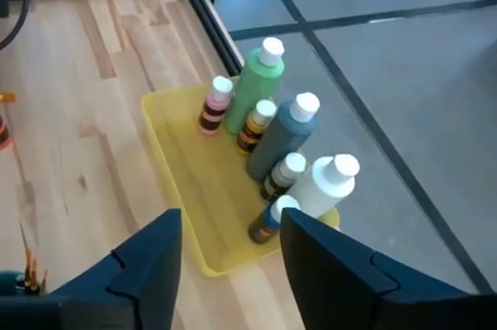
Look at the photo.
In the left-right direction, the yellow tray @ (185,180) is displaced from the claw by 1.6 inches left.
Projected onto the approach axis, the distance from the fingertips to the yellow tray comes to 14.2 inches.
